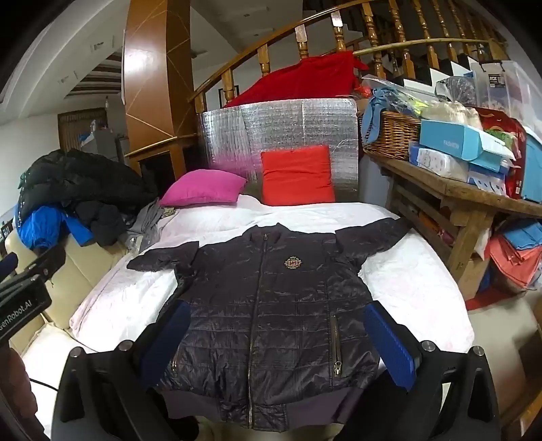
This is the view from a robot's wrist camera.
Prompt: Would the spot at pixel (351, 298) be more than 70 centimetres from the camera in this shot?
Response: no

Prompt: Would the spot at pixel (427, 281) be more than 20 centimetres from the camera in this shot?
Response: yes

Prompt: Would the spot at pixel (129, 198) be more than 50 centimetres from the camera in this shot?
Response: yes

